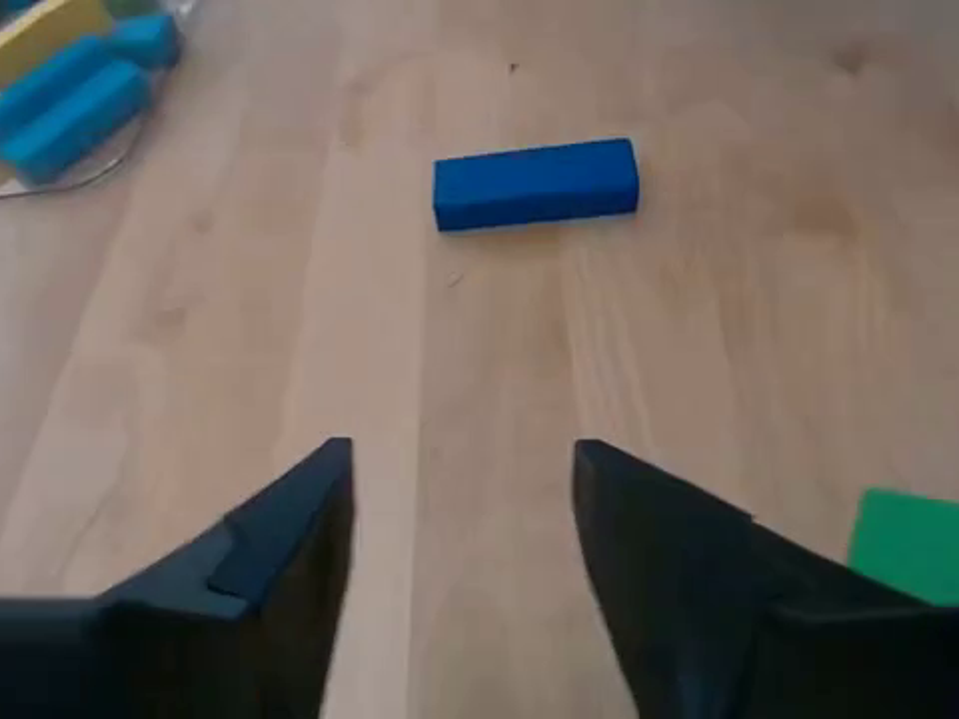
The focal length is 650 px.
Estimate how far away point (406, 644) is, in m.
0.168
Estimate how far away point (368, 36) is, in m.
0.327
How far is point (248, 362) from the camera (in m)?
0.229
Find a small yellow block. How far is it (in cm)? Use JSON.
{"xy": [10, 66], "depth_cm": 31.9}
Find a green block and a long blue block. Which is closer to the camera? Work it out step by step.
Green block: at (948, 550), depth ≈ 14.4 cm
Long blue block: at (140, 40), depth ≈ 33.5 cm
Compare the depths: 14.4 < 33.5
Closer: green block
